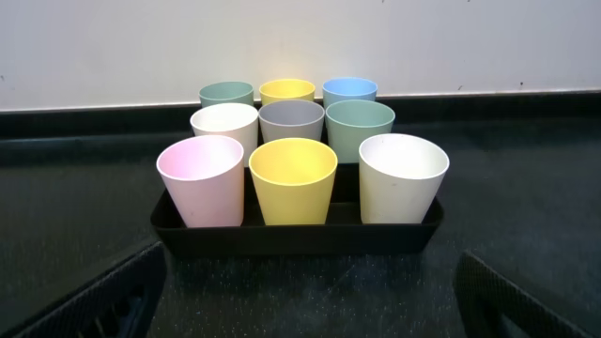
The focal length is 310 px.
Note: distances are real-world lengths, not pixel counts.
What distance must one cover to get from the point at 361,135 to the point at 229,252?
175 millimetres

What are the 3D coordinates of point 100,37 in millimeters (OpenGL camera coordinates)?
(-283, 194, -441)

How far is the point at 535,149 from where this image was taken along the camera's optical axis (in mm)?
441

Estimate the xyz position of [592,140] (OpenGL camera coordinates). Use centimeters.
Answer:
(45.5, 4.5, -46.0)

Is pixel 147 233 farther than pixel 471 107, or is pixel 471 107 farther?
pixel 471 107

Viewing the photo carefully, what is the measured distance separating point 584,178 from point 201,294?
18.47 inches

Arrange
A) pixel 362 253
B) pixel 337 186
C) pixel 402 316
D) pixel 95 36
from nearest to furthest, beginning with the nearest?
pixel 402 316 < pixel 362 253 < pixel 337 186 < pixel 95 36

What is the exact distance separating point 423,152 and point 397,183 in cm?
5.2

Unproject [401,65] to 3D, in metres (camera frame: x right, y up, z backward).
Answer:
(0.162, 0.158, -0.457)

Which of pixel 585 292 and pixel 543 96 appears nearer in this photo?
pixel 585 292

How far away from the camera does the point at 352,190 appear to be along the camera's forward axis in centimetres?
33.6

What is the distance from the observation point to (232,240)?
0.895ft

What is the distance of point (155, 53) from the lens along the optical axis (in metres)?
0.455

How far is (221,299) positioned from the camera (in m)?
0.252

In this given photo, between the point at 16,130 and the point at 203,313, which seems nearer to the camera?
the point at 203,313

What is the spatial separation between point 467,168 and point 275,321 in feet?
1.055

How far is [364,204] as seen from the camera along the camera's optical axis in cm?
28.4

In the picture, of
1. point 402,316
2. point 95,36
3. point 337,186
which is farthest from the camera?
point 95,36

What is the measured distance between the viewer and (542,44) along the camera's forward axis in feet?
1.490

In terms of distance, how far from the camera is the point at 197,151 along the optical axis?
0.965ft

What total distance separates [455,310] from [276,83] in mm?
336

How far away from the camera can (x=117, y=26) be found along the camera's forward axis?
0.434 metres

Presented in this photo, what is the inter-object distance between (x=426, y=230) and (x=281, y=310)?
0.464ft
